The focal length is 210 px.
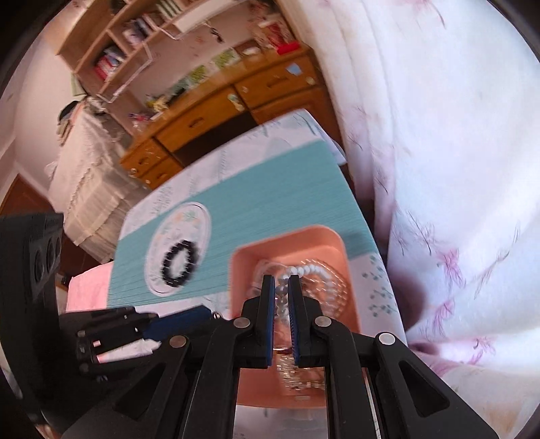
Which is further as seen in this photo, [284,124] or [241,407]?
[284,124]

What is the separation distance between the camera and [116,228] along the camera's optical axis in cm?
131.0

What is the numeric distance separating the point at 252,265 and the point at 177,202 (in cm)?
31.1

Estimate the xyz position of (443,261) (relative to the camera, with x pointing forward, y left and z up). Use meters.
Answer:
(0.291, -0.306, -0.056)

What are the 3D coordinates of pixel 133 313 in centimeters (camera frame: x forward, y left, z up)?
(13.0, 12.1, -6.8)

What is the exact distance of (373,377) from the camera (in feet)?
0.19

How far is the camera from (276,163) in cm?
37.1

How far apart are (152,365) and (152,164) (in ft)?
4.12

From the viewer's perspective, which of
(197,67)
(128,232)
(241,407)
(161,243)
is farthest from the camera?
(197,67)

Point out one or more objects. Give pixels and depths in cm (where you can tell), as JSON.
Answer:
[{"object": "orange tray", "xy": [324, 236], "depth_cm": 23.1}, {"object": "white pearl strand", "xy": [305, 270]}]

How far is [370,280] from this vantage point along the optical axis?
0.697 feet

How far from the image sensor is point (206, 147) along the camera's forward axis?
96.7 cm

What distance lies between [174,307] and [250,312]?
0.30m

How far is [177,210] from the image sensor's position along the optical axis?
44.7cm

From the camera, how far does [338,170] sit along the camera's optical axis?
0.30 meters

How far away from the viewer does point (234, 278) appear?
245 millimetres

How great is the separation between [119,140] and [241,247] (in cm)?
141.8

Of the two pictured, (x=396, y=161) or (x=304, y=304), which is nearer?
(x=304, y=304)
